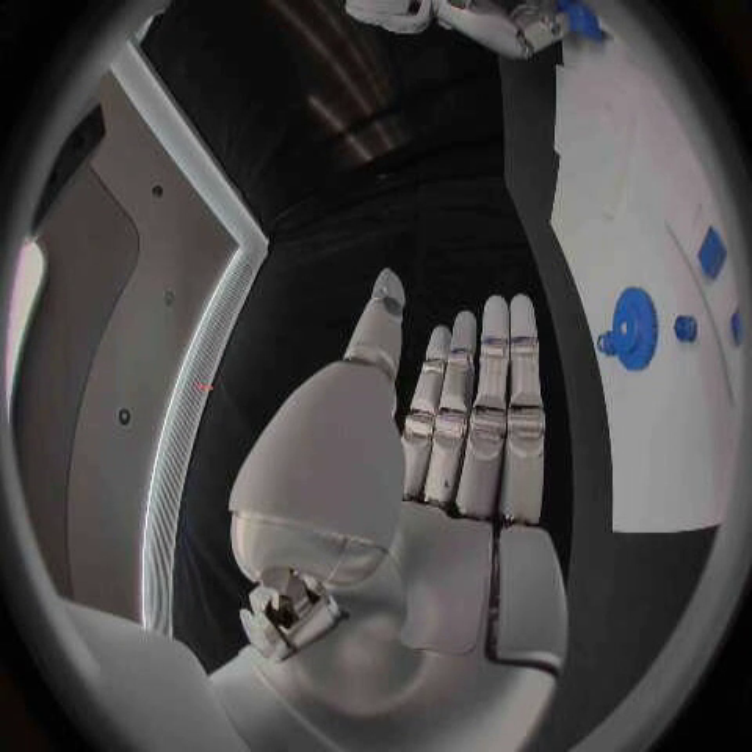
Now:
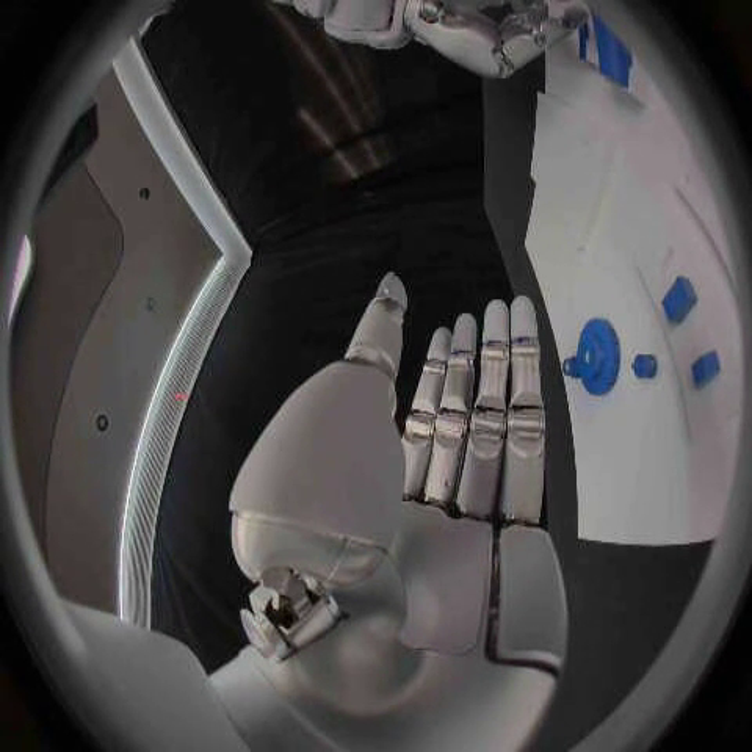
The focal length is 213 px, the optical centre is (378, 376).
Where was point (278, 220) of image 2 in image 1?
[293, 208]
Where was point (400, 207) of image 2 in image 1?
[416, 189]
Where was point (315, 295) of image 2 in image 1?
[333, 281]
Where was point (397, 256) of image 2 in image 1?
[416, 239]
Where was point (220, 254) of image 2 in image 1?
[236, 245]
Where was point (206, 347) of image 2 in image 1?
[225, 337]
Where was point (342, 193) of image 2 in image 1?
[357, 177]
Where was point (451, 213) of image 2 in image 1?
[470, 193]
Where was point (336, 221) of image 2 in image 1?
[351, 206]
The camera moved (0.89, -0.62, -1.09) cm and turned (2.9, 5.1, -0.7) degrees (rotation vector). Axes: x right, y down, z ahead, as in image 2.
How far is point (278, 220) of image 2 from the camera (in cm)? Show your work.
Match in image 1: (293, 208)
Lens distortion: too large to triangulate
Depth by eye ≈ 132.2 cm
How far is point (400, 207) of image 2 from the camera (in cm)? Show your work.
Match in image 1: (416, 189)
Lens distortion: too large to triangulate
Depth by eye ≈ 114.4 cm
